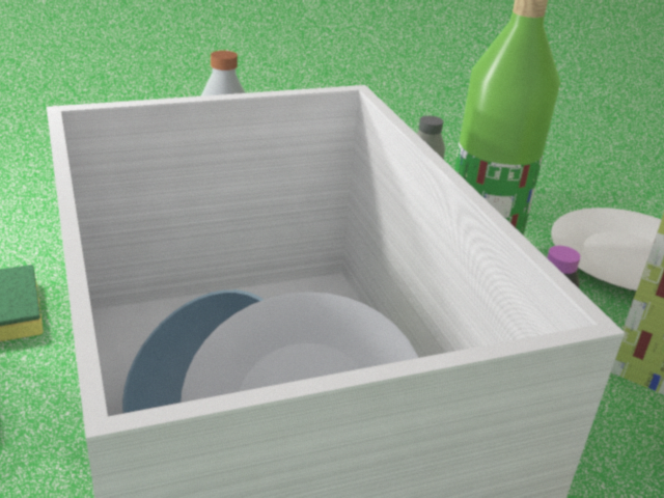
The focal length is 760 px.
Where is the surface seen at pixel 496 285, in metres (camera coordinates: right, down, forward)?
(0.118, 0.026, 0.549)

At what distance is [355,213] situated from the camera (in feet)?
2.611

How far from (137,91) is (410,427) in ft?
3.290

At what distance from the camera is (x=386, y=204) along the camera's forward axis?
28.21 inches

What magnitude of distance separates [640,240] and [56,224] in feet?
2.367

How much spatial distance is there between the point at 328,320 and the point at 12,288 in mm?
359

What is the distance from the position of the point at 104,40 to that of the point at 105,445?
1.288 meters

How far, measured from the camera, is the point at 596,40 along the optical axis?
67.15 inches

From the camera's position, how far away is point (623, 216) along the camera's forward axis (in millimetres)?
998

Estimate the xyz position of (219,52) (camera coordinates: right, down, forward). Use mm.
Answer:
(-126, -221, 853)

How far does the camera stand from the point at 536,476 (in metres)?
0.494

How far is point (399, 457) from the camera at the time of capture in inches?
17.09

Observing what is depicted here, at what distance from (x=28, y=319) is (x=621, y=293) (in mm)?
636

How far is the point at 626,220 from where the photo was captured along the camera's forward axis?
992mm

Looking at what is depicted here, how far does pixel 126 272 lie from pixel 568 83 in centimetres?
101.2

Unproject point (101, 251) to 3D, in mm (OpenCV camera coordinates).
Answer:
(-226, 3, 740)

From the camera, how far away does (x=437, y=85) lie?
55.13 inches

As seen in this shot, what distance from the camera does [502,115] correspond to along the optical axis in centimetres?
74.9
